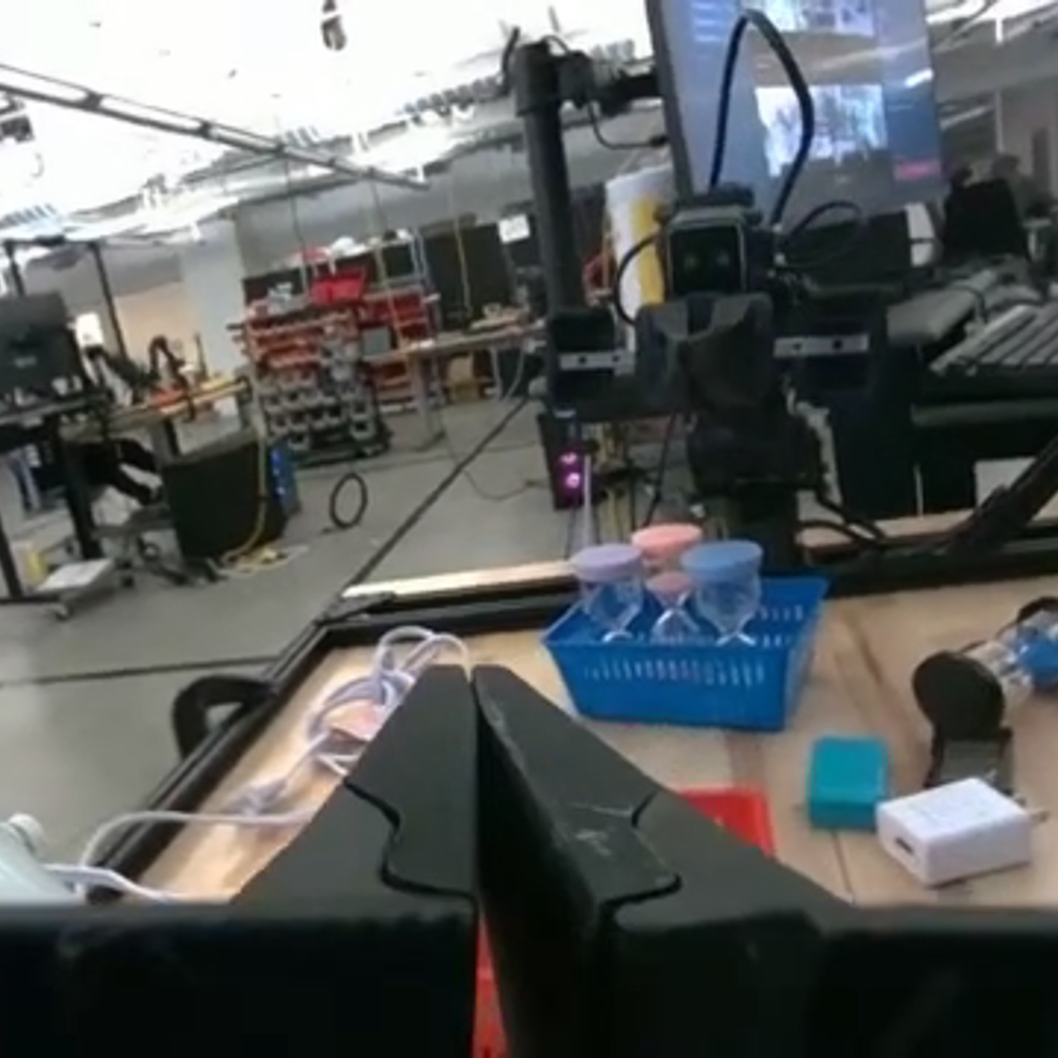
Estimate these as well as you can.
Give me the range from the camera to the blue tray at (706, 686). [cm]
Somewhere near 54.8 centimeters.
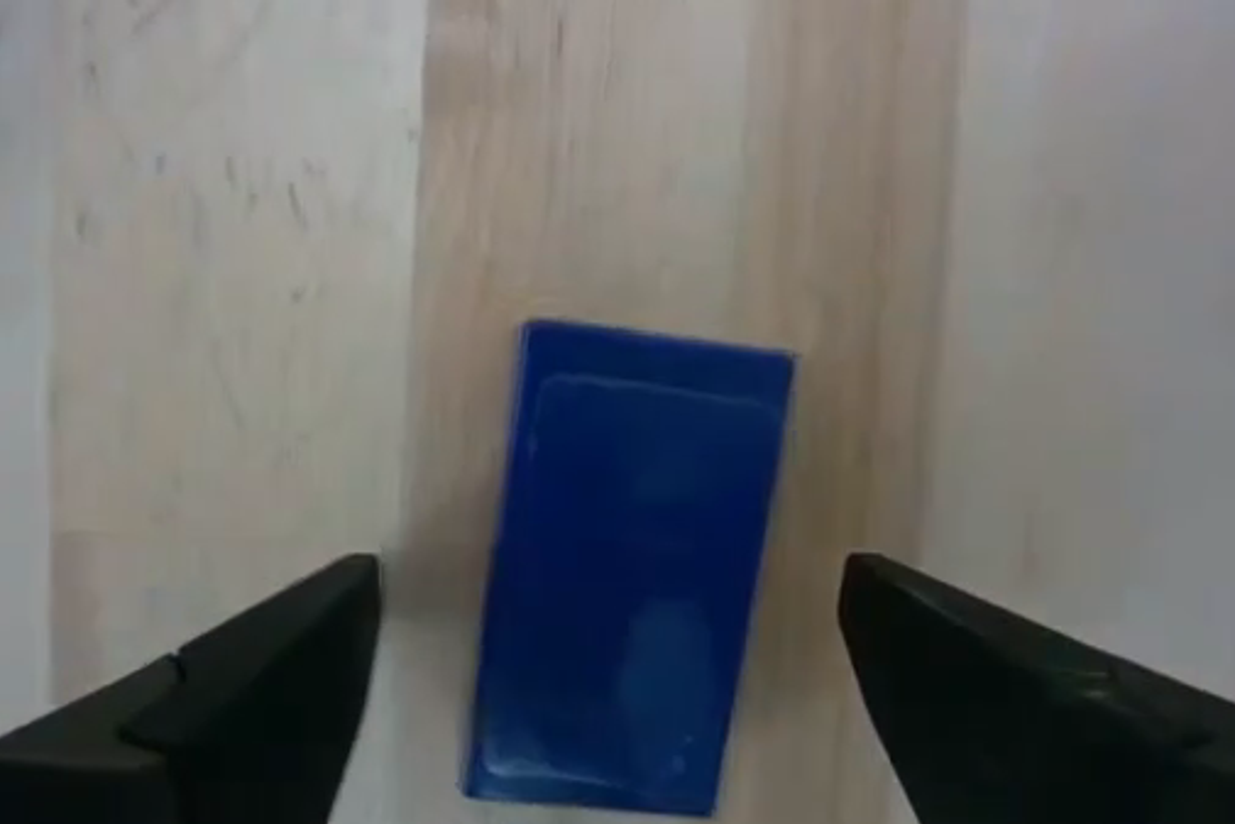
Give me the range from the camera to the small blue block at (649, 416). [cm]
Somewhere near 9.7 centimeters.
